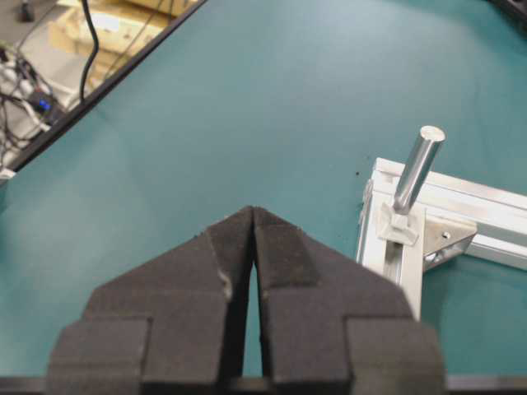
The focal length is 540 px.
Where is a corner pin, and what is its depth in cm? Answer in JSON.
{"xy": [419, 169], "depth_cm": 24.1}
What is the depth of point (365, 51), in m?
0.43
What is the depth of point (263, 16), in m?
0.46
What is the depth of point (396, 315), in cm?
8.0
